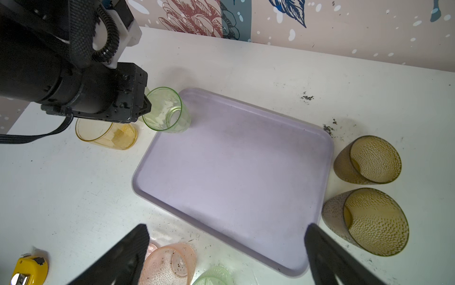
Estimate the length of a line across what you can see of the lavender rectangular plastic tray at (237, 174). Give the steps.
True size ≈ 27.5 cm
Edge pixels: (213, 235), (278, 115)
Size in the image = √((278 − 213)² + (235 − 115)²) = 136 px
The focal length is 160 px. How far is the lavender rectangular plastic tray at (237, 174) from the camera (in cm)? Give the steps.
Distance = focal length × true size / size in the image = 160 × 27.5 / 136 = 32.4 cm
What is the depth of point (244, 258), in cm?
29.4
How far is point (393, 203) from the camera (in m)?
0.214
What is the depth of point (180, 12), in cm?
47.9
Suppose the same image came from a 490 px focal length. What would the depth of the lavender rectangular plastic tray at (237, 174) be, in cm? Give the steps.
Distance = focal length × true size / size in the image = 490 × 27.5 / 136 = 99.1 cm
